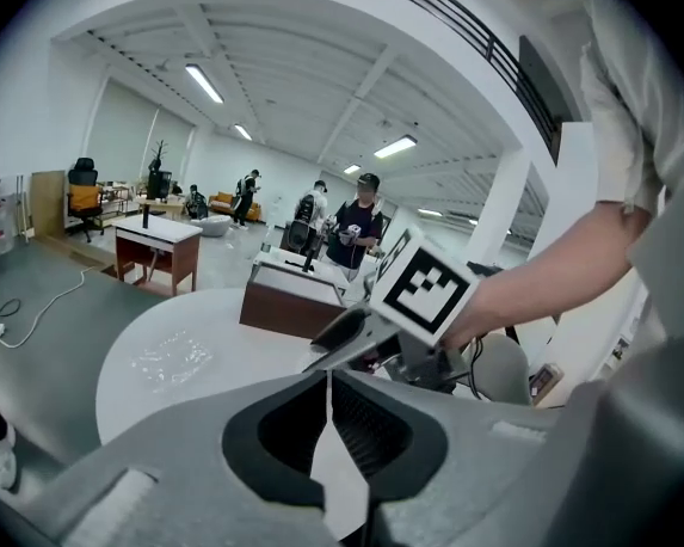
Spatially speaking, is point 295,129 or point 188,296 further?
point 295,129

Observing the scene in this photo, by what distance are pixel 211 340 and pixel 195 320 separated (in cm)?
6.2

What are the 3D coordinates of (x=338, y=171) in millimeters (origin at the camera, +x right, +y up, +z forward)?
(-84, 2985, 4885)

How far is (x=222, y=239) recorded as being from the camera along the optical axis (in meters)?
3.308

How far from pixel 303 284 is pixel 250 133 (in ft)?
18.811

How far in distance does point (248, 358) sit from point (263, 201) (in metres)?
5.671

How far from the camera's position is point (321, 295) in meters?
0.387

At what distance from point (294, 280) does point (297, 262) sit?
3.350ft

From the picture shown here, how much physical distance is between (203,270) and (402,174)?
4500 mm

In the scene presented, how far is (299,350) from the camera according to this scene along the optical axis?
33.4 centimetres

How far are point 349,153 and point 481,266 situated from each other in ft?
14.872

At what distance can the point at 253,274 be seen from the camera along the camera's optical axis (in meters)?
0.347

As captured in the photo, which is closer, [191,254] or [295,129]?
[191,254]

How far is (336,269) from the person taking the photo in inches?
64.08

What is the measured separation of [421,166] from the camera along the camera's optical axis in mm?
3381

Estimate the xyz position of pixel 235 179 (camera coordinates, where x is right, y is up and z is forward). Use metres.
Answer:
(-3.095, 2.810, 4.510)

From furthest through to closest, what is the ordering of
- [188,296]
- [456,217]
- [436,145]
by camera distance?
1. [456,217]
2. [436,145]
3. [188,296]

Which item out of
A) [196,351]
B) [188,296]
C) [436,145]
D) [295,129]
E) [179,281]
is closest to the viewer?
[196,351]

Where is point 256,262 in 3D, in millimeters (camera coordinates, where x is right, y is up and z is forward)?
(-565, 78, 1113)

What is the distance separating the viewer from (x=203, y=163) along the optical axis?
13.106ft

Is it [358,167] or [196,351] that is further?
[358,167]

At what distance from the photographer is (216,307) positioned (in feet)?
1.097

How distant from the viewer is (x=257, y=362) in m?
0.262
